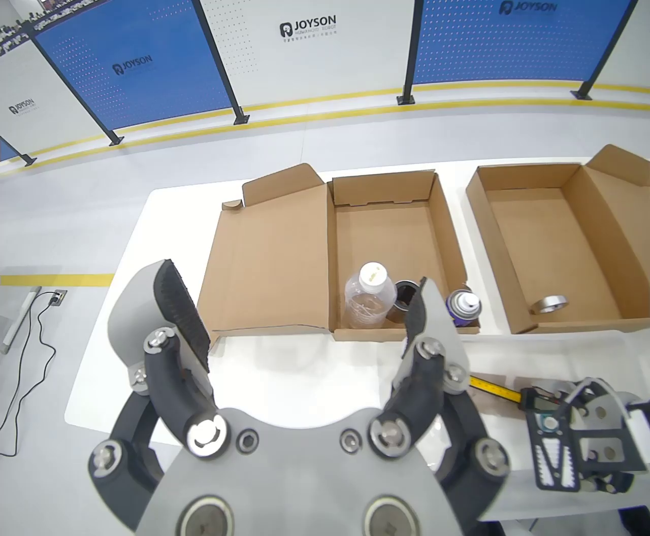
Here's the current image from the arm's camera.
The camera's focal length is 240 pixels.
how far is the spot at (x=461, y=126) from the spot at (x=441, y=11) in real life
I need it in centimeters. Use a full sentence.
Measured point to point, the spot at (x=441, y=11) and the spot at (x=461, y=126) are 76.3 cm apart.
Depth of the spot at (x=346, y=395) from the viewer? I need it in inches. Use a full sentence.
The spot at (x=346, y=395) sits 15.1 in from the camera.
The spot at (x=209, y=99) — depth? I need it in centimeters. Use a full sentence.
The spot at (x=209, y=99) sits 216.6 cm from the camera.
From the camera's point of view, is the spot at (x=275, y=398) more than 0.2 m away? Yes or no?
Yes.
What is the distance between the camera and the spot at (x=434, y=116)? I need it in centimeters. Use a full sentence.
From where the picture was taken, the spot at (x=434, y=116) is about 187.4 cm away.
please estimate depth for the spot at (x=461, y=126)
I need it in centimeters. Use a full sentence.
Along the camera's viewing axis, the spot at (x=461, y=126) is 176.7 cm out.
